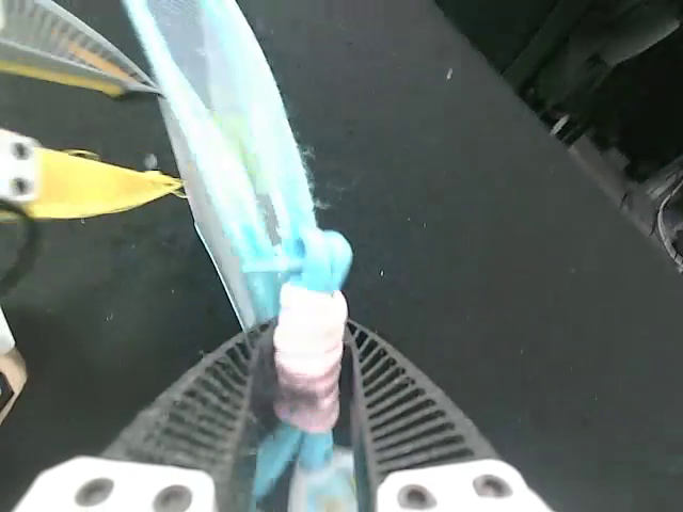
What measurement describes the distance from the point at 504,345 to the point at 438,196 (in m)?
0.132

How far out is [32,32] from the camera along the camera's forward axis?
0.546 feet

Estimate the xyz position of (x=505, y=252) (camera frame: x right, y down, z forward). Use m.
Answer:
(0.143, 0.002, 0.409)

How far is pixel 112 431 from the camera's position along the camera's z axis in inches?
11.13

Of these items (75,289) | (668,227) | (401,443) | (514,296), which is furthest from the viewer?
(668,227)

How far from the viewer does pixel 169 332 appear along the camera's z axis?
12.30 inches

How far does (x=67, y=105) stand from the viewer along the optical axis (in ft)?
1.168

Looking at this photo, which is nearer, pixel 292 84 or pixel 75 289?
pixel 75 289

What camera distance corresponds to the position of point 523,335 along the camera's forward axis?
381 mm

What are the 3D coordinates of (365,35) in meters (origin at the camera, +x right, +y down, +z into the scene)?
(0.029, -0.206, 0.467)

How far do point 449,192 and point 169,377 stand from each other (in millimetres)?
267

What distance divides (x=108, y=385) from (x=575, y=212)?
0.407 meters

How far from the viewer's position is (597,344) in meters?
0.397

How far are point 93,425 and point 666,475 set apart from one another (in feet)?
1.336

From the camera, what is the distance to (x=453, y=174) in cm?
42.7

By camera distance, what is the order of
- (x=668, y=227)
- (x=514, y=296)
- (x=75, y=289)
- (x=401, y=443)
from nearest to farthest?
(x=401, y=443), (x=75, y=289), (x=514, y=296), (x=668, y=227)

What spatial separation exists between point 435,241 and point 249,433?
0.321 m

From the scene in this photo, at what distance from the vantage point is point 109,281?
31.5 centimetres

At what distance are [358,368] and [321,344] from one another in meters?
0.011

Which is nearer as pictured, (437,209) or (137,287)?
(137,287)

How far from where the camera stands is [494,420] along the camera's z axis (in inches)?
13.68

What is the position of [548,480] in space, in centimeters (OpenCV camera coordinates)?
(14.9, 16.2, 34.0)

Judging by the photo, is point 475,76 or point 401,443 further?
point 475,76
